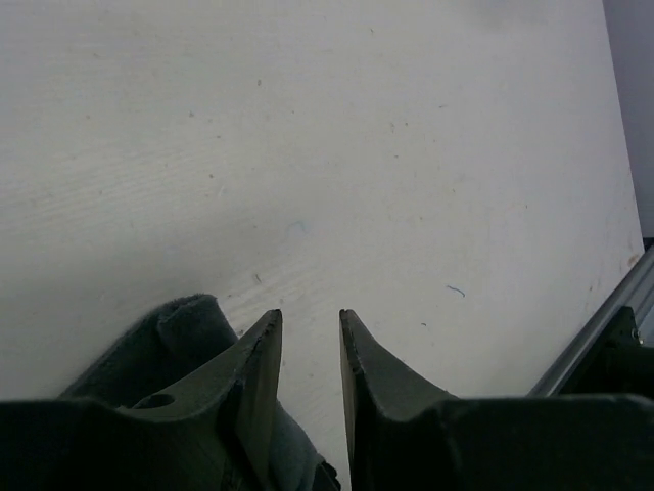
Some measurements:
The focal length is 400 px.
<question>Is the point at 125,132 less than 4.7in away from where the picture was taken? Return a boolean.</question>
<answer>False</answer>
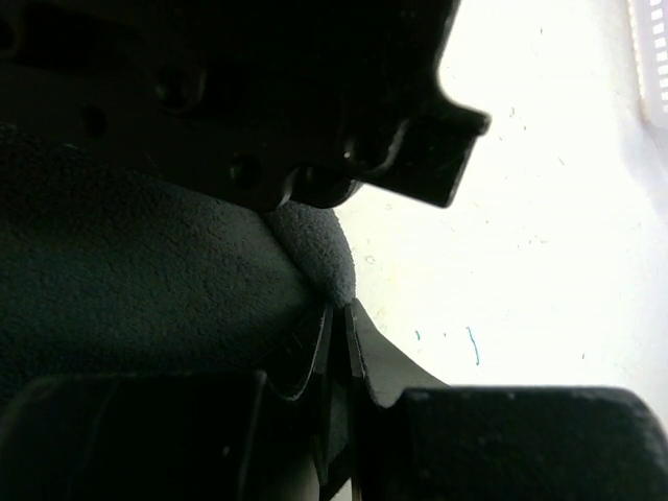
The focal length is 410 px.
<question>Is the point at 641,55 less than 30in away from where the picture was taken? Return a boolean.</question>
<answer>True</answer>
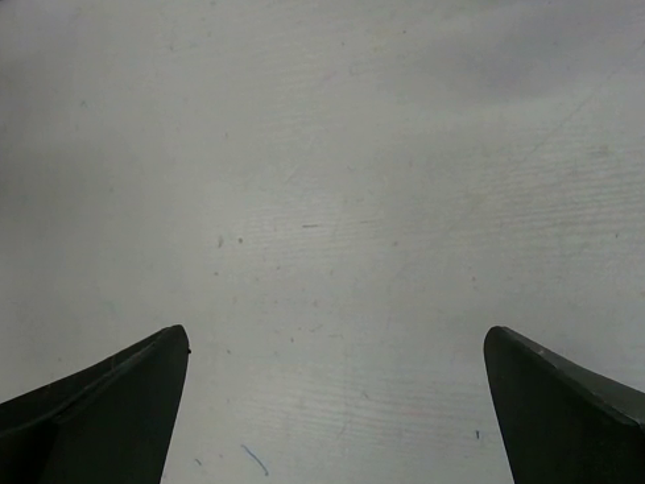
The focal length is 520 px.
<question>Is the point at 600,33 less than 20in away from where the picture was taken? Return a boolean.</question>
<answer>True</answer>
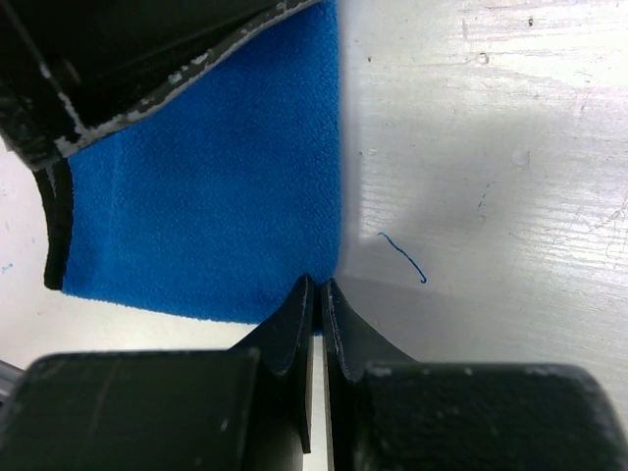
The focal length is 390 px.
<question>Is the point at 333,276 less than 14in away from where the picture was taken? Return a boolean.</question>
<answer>True</answer>
